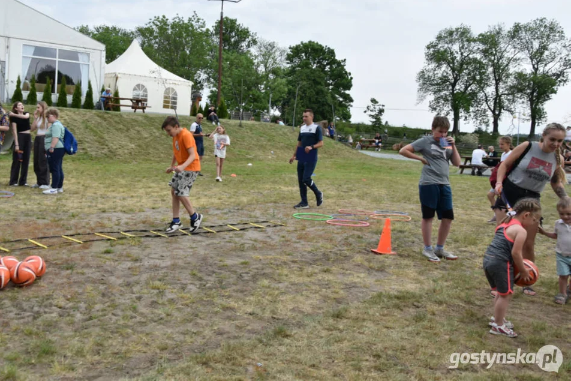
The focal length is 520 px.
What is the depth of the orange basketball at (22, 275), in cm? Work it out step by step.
Opposite edges: (10, 275), (36, 275)
Actual size ≈ 24.9 cm
Size in pixels = 36 - 10 = 26 px
Distance from the camera = focal length * actual size / size in pixels = 520 * 24.9 / 26 = 498.0 cm
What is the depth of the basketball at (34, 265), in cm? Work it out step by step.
Opposite edges: (27, 256), (43, 274)
Actual size ≈ 24.7 cm
Size in pixels = sqrt((43 - 27)^2 + (274 - 256)^2) = 24 px
Distance from the camera = focal length * actual size / size in pixels = 520 * 24.7 / 24 = 535.2 cm
